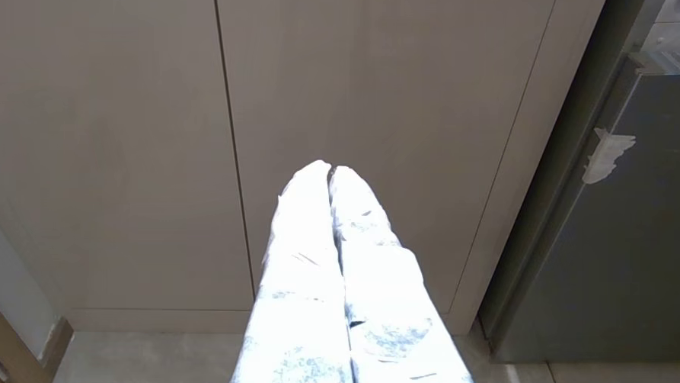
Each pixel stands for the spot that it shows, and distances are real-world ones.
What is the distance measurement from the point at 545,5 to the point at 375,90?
0.828 ft

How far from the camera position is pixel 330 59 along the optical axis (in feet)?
2.428

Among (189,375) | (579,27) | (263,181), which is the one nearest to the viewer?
(579,27)

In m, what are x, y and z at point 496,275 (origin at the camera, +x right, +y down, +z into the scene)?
(0.338, 0.184, 1.128)

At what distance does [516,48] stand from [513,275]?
1.584ft

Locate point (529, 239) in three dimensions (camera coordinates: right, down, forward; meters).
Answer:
(0.348, 0.089, 0.964)

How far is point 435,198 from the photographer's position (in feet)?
3.090

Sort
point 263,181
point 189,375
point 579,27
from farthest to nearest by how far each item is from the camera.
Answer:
point 189,375
point 263,181
point 579,27

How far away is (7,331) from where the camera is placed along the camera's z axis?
0.918 m

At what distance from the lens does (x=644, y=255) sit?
0.930 metres

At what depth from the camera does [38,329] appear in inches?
41.53

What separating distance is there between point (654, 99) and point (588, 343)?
643mm

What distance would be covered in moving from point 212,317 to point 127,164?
1.651 feet

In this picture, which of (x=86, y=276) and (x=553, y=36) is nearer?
(x=553, y=36)

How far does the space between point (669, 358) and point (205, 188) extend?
1109 millimetres

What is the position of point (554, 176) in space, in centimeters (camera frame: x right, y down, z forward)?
(35.7, -2.4, 87.9)

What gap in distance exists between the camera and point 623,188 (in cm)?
81.7

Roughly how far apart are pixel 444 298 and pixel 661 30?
0.657 meters

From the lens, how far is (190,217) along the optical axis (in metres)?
0.948

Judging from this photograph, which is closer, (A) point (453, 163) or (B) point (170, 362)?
(A) point (453, 163)

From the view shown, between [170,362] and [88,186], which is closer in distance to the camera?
[88,186]

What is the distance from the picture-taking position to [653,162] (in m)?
0.782

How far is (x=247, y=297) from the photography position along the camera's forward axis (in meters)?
1.105
